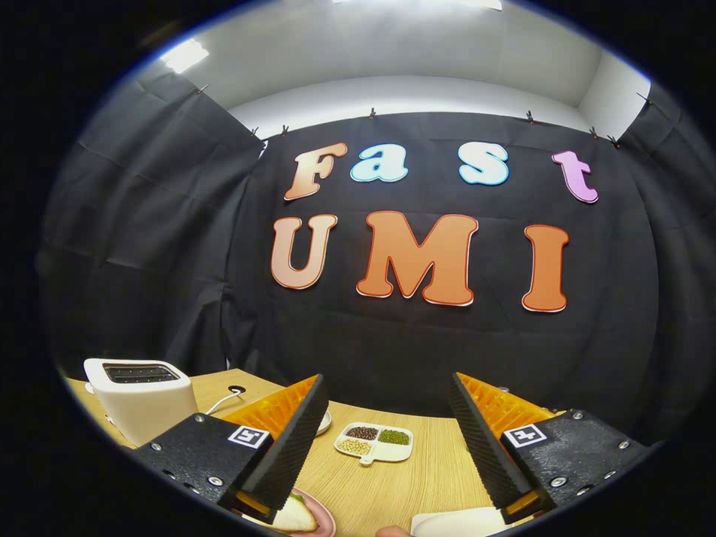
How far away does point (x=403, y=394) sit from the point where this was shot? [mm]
~670 mm
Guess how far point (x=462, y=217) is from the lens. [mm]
~702 mm
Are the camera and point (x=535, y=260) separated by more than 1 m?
no
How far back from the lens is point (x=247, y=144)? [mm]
~1116 mm
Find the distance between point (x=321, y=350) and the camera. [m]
~0.821 m
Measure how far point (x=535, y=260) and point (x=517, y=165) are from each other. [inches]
~16.0 in
